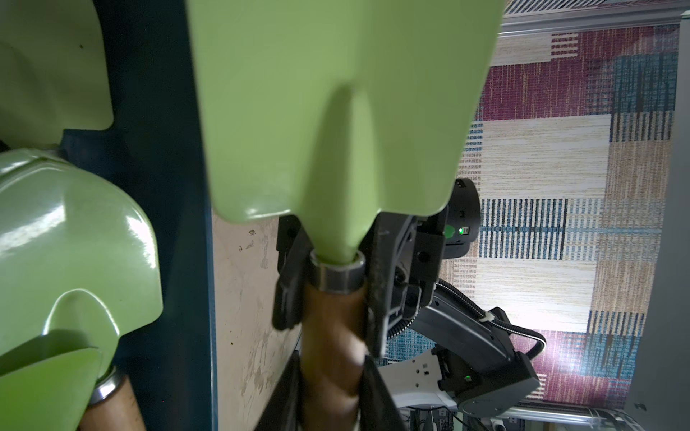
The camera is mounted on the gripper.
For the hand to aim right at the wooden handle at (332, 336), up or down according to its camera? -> up
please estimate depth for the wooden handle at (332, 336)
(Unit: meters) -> 0.071
